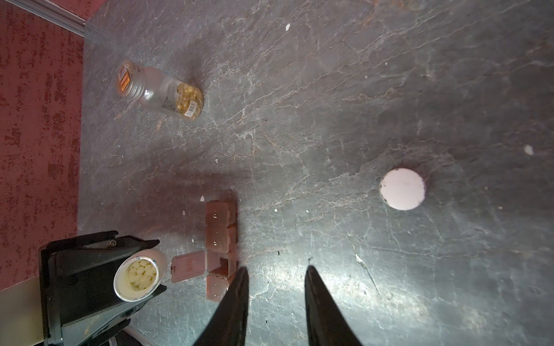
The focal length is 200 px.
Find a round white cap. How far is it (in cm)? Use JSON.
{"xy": [402, 184], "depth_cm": 15.7}
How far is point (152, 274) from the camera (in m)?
0.141
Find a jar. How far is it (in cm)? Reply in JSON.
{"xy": [164, 94], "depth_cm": 24.8}
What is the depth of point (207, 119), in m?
0.292
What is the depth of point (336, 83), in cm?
19.8
